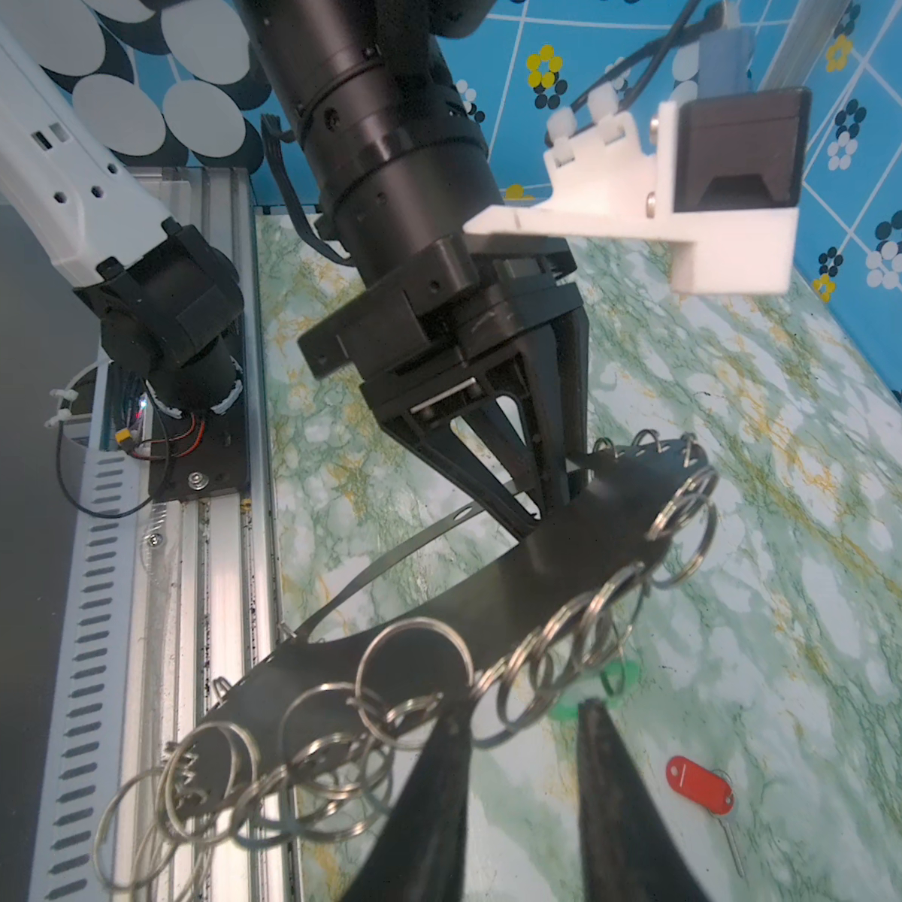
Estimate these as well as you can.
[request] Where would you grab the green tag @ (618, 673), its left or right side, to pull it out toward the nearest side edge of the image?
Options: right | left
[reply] right
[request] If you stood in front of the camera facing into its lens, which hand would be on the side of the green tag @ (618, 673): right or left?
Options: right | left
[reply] left
